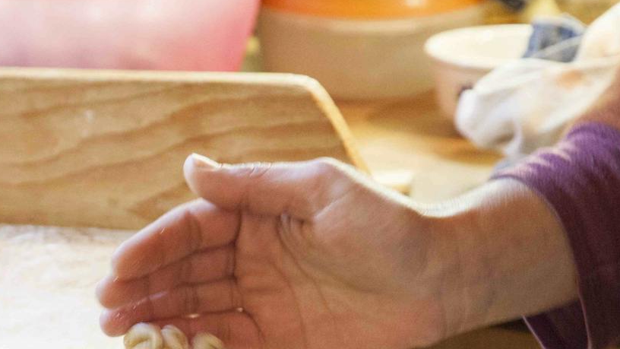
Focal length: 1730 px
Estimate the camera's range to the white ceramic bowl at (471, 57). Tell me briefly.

Along the camera's viewing axis, the white ceramic bowl at (471, 57) is 46.6in out.

